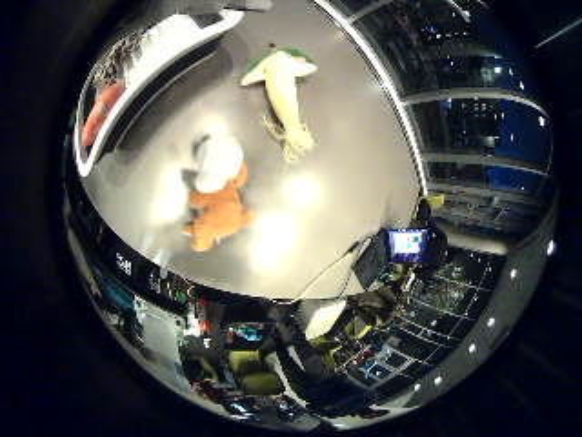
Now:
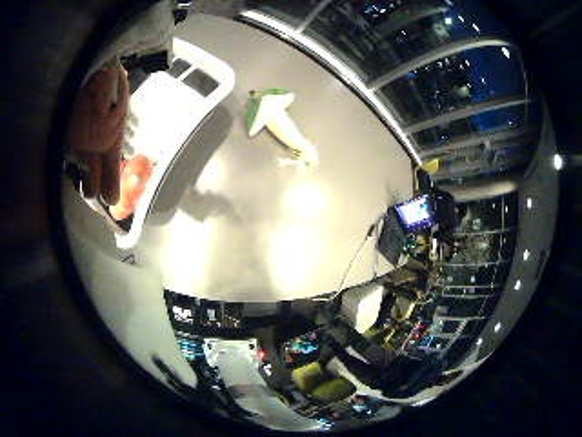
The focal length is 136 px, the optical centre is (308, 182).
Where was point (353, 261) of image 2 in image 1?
[325, 271]
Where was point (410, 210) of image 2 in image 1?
[401, 239]
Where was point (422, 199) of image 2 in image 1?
[419, 233]
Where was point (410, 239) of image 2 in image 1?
[390, 267]
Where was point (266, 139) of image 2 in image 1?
[260, 98]
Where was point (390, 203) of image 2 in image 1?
[384, 224]
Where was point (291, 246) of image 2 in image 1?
[252, 236]
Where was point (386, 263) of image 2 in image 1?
[357, 284]
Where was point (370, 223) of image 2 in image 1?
[355, 238]
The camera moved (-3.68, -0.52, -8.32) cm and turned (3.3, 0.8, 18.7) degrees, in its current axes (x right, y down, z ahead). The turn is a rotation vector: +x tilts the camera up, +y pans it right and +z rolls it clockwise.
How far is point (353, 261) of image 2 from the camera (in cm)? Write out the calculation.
In image 1: (325, 271)
Lens distortion: too large to triangulate
Estimated depth ≈ 48.9 cm
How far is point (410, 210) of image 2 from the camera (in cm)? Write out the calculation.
In image 1: (401, 239)
Lens distortion: too large to triangulate
Estimated depth ≈ 65.9 cm
